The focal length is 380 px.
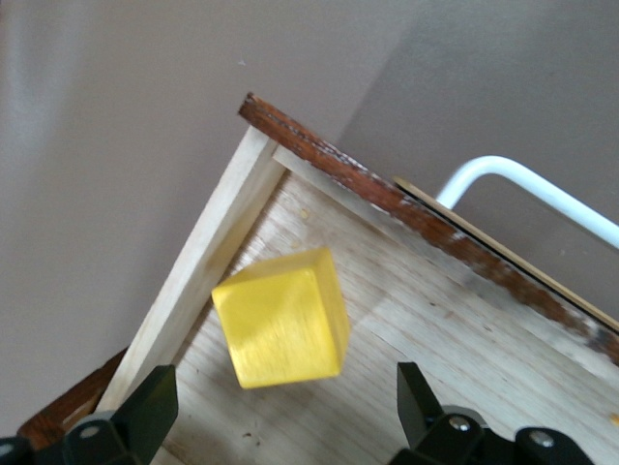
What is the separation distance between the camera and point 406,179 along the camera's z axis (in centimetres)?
29.1

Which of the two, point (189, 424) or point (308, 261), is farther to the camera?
point (189, 424)

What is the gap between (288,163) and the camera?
6.12 inches

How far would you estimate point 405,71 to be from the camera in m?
0.275

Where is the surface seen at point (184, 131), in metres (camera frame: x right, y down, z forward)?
(-0.111, -0.089, 0.324)

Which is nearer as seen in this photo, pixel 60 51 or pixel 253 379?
pixel 253 379

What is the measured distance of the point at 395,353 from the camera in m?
0.210

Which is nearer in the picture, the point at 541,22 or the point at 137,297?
the point at 541,22

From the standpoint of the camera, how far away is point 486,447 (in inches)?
3.90

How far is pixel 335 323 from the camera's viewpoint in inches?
6.77

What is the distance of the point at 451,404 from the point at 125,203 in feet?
1.048

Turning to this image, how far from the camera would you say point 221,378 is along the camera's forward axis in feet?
0.768

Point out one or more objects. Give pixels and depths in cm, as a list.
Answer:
- block (283, 319): 16.0 cm

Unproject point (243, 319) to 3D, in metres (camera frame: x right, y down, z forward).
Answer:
(-0.030, 0.037, 0.165)

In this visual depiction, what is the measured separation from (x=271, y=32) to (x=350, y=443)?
29.6 cm

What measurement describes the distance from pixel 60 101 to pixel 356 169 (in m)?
0.347

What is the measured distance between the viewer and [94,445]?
0.320 feet

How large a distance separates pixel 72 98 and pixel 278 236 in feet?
0.902
